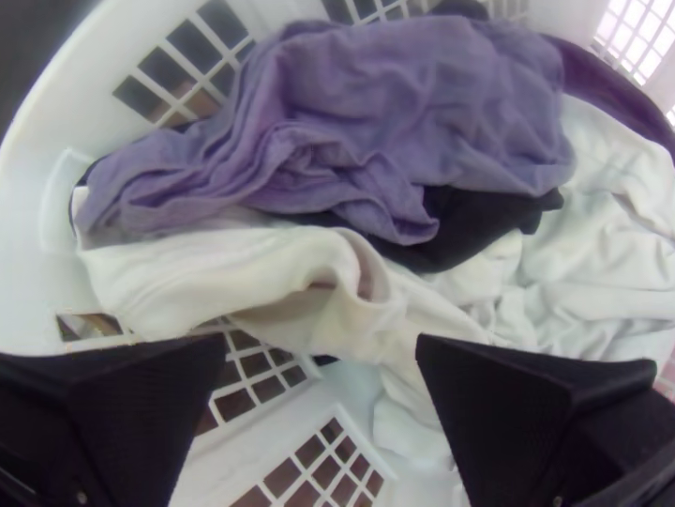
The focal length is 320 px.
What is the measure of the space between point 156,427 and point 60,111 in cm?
17.5

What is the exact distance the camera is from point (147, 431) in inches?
2.17

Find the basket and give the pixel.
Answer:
[14,212]

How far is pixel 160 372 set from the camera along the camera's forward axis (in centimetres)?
6.4

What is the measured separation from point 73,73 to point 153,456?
0.188m

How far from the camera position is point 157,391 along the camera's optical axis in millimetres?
61

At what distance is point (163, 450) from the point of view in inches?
2.33

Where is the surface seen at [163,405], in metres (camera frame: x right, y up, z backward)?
(-0.041, -0.036, -0.063)

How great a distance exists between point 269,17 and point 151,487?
0.221 meters

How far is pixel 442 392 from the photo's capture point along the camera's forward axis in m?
0.090

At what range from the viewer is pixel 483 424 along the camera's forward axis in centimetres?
6.7

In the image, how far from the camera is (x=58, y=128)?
121 millimetres

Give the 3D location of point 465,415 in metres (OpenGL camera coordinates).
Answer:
(0.036, -0.044, -0.076)

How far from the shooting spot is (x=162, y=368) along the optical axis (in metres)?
0.064
